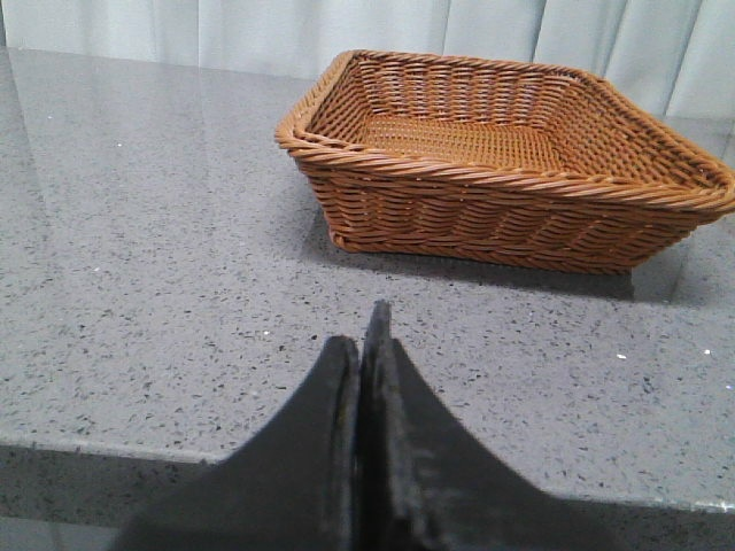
Query: Is the brown wicker basket at pixel [505, 195] out past 8 inches from the camera?
Result: yes
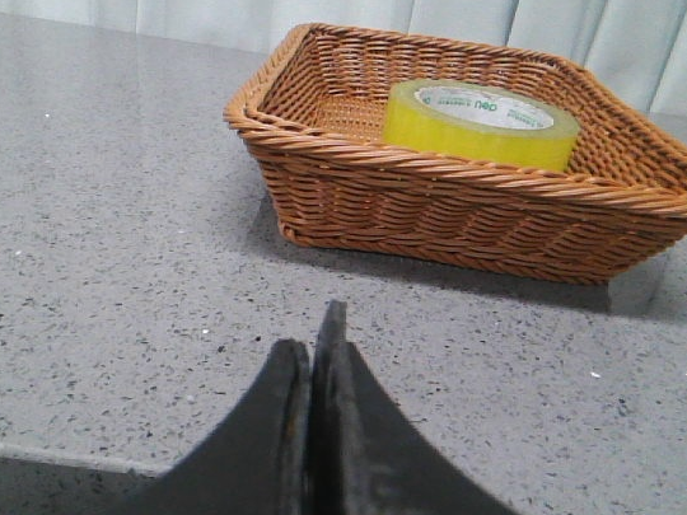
Query: Is point [295, 258] out past 8 inches from the camera?
Result: yes
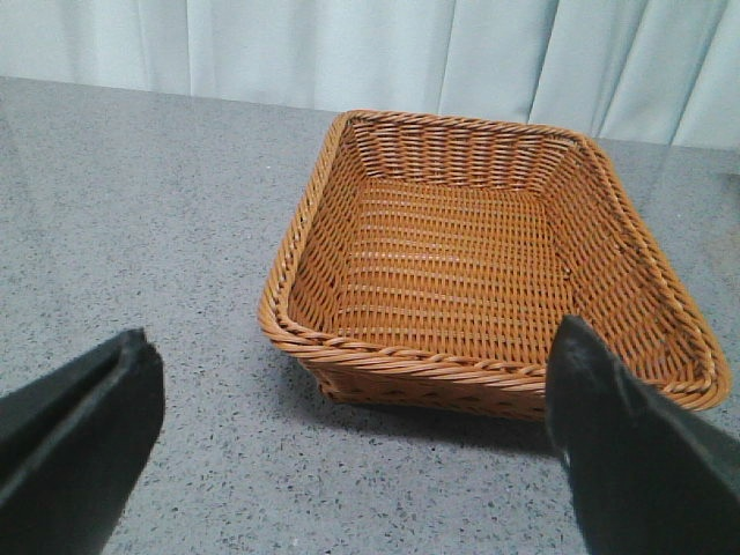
Query: Is the brown wicker basket at pixel [463, 266] out past 7 inches from the camera?
Result: yes
